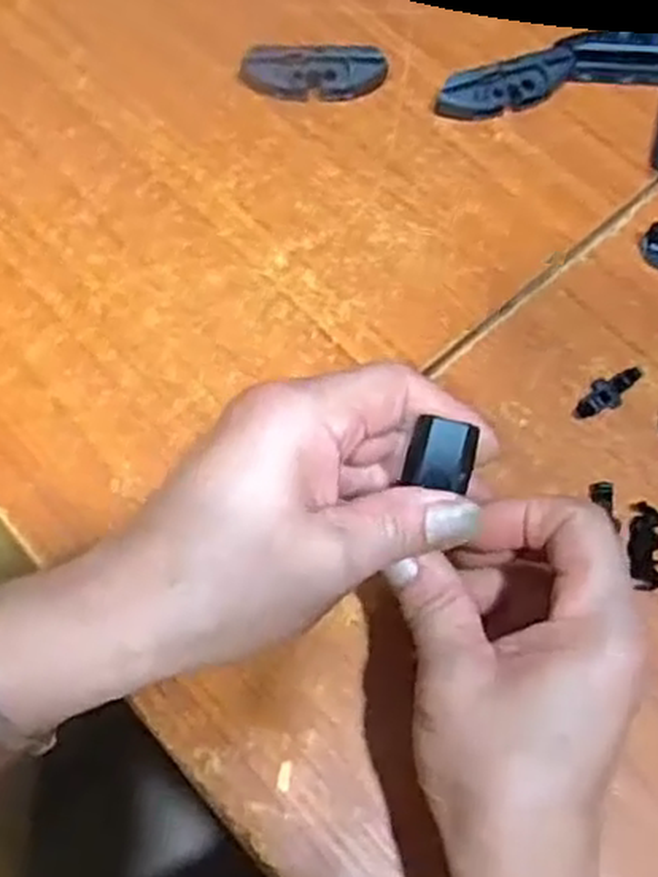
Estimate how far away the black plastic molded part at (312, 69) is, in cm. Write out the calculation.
Endpoints: (237, 73), (388, 73)
Real size ≈ 7.6 cm
Apparent size = 388 − 237 = 151 px
Focal length ≈ 930 px
Distance = focal length × real size ÷ apparent size = 930 × 7.6 ÷ 151 = 46.8 cm
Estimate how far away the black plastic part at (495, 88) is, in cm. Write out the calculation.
Endpoints: (433, 105), (574, 66)
Real size ≈ 7.3 cm
Apparent size = √((574 − 433)² + (105 − 66)²) = 146 px
Distance = focal length × real size ÷ apparent size = 930 × 7.3 ÷ 146 = 46.5 cm
